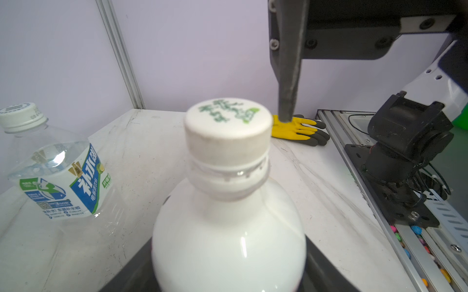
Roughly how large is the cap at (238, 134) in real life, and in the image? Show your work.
Real span: about 2.7 cm
Edges: (185, 134), (270, 134)
Span in pixels = 270 - 185 = 85 px
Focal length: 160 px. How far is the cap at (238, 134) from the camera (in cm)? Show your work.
Depth = focal length * real span / span in pixels = 160 * 2.7 / 85 = 5.1 cm
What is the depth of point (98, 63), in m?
0.540
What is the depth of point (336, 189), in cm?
32.4
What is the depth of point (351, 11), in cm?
9.6
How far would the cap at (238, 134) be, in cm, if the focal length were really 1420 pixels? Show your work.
Depth = focal length * real span / span in pixels = 1420 * 2.7 / 85 = 45.1 cm
